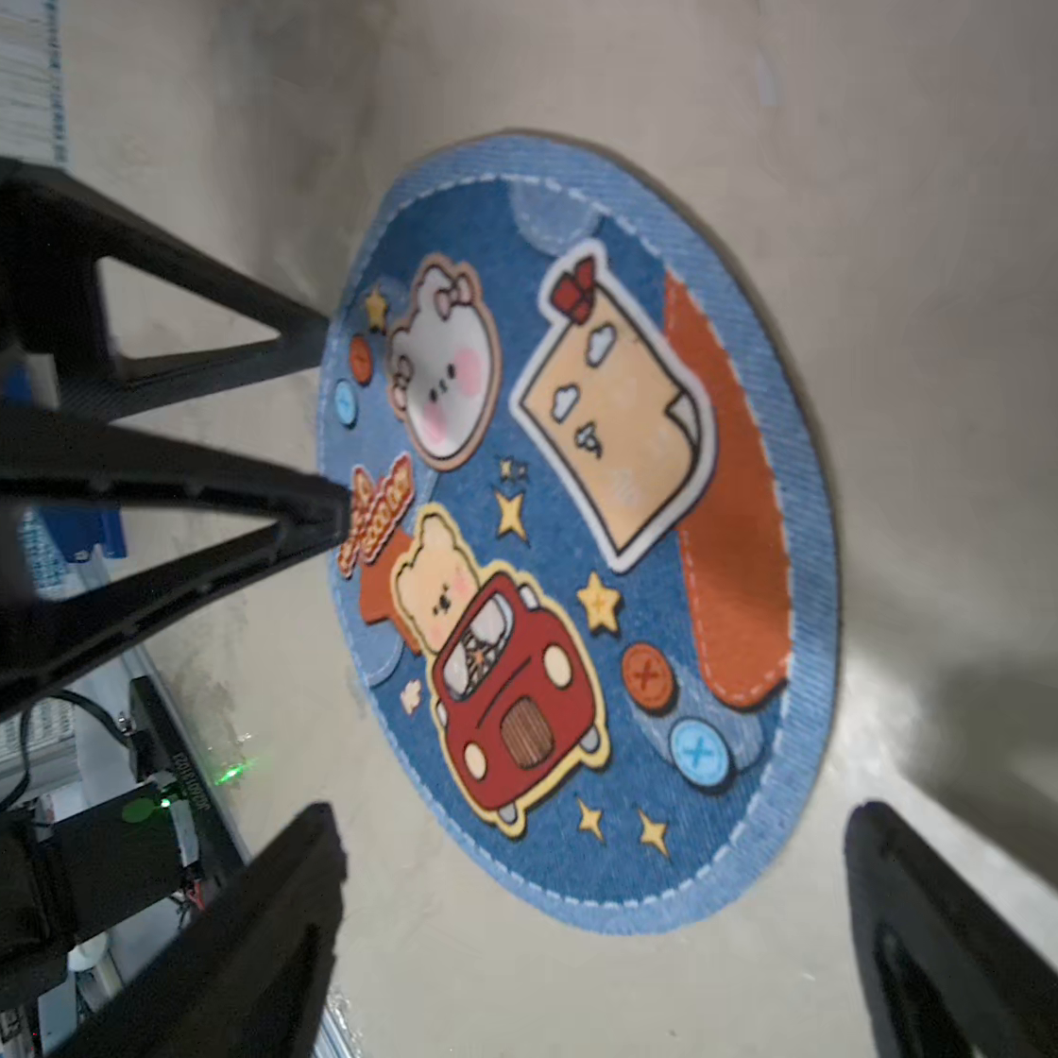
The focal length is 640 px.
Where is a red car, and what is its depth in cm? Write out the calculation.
Position in the image: (514, 682)
Opposite edges: (452, 632), (569, 771)
Apparent size = √((569 - 452)² + (771 - 632)²) = 182 px
True size ≈ 5.1 cm
Depth = focal length × true size / apparent size = 640 × 5.1 / 182 = 17.9 cm
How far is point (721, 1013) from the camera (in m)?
0.141
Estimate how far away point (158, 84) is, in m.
0.281
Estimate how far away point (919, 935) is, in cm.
7.6
